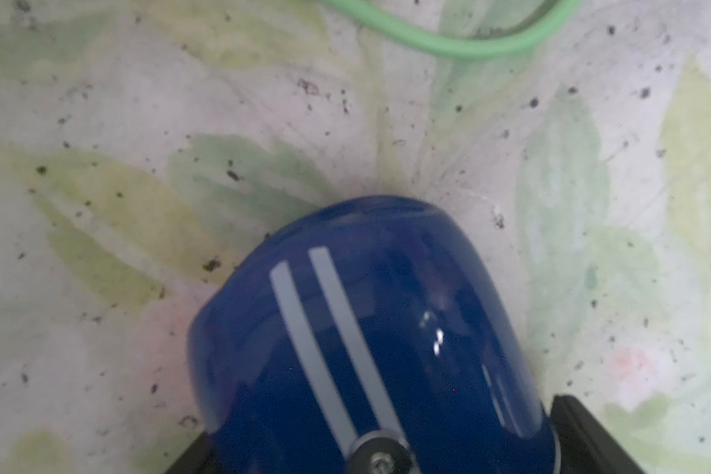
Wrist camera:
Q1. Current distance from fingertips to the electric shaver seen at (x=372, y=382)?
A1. 0.038 metres

